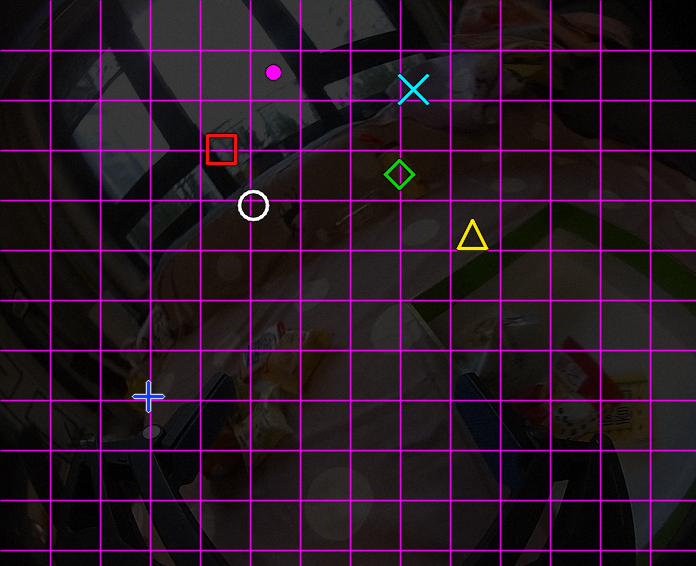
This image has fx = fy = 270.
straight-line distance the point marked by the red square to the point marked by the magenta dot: 44.8 cm
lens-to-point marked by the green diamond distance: 50.4 cm
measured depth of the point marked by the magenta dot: 88.4 cm
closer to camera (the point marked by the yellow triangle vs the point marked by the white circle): the point marked by the yellow triangle
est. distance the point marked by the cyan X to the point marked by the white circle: 46.4 cm
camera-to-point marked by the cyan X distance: 46.5 cm
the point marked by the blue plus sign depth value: 73.9 cm
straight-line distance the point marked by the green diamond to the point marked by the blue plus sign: 106.3 cm
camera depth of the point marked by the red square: 101.8 cm
